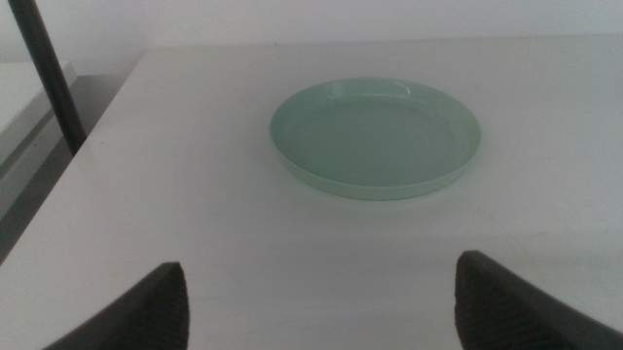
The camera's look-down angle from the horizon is 37 deg.
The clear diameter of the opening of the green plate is 18.2 centimeters.
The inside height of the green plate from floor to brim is 1.6 centimeters.
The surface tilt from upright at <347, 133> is 90 deg.
